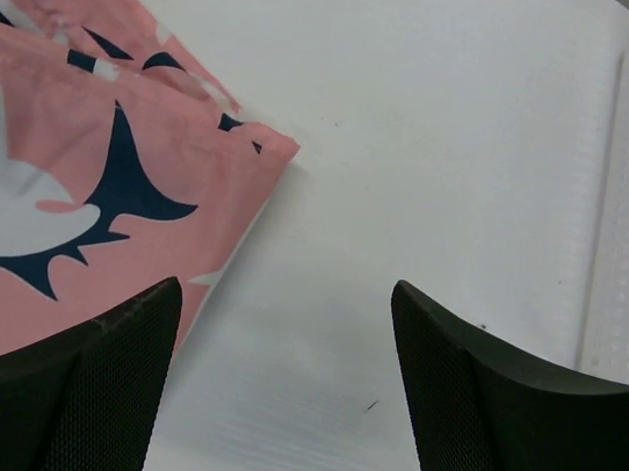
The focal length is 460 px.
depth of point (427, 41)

299 mm

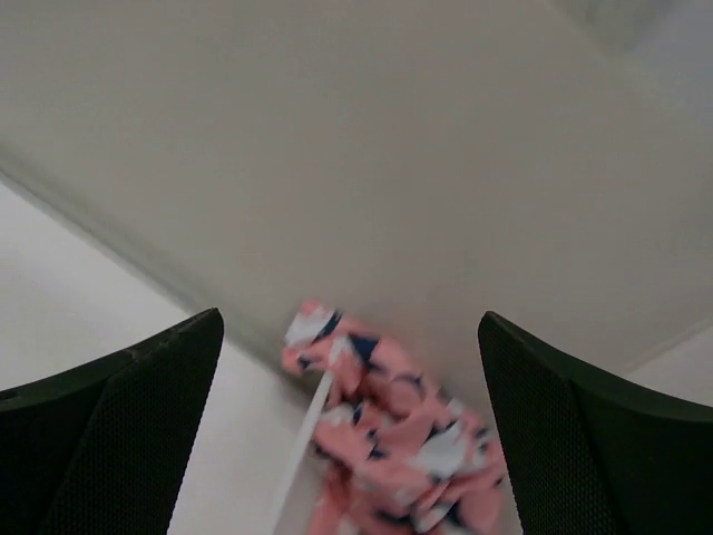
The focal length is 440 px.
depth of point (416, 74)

389 mm

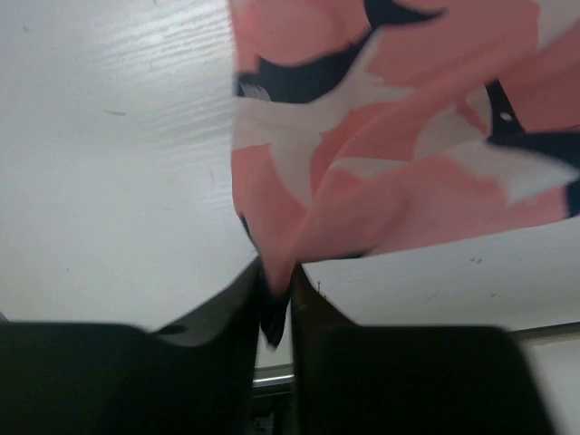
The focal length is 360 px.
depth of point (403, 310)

286 mm

